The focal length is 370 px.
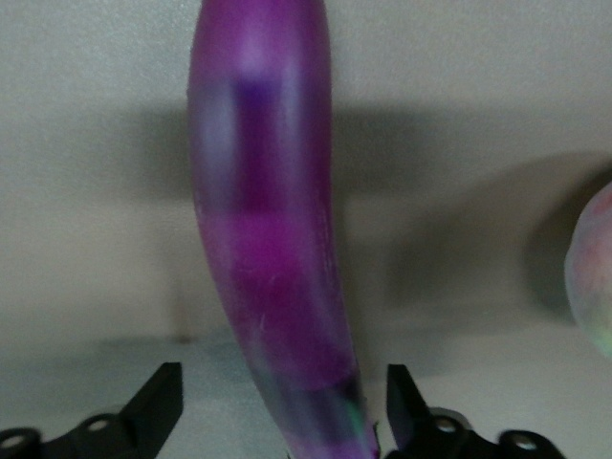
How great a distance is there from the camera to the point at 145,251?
132 millimetres

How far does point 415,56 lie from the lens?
11.6 centimetres

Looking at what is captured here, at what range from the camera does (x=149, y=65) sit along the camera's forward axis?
0.109 m

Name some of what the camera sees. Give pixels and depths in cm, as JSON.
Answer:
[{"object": "eggplant", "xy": [273, 240], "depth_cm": 10.2}]

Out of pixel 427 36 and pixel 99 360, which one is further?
pixel 99 360

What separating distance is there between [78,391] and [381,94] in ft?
0.546

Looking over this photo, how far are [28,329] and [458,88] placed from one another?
0.583 feet

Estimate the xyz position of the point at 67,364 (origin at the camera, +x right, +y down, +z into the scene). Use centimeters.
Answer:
(-9.7, 5.3, 14.7)

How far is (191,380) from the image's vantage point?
15.8 centimetres

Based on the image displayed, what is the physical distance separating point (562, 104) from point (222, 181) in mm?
121

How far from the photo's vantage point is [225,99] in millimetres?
88

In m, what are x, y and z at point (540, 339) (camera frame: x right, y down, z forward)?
(0.109, 0.050, 0.173)

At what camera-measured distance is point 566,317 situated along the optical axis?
0.169 meters

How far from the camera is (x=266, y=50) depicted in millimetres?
86

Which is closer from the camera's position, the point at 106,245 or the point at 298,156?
the point at 298,156

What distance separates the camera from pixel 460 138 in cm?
13.0

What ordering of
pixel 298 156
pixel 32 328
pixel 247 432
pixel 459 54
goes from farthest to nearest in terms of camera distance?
pixel 247 432, pixel 32 328, pixel 459 54, pixel 298 156

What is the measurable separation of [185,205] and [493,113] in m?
0.111
